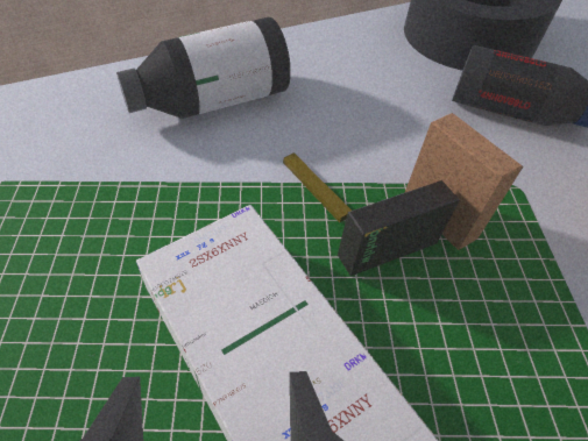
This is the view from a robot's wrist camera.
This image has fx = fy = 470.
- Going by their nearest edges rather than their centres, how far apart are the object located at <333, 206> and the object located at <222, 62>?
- 56 mm
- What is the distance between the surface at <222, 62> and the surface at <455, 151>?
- 164 mm
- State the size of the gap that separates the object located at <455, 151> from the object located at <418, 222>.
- 5 mm
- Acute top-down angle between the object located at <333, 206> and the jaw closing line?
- 59 deg
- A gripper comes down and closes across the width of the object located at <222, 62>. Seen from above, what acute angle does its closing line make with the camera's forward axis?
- 25 deg
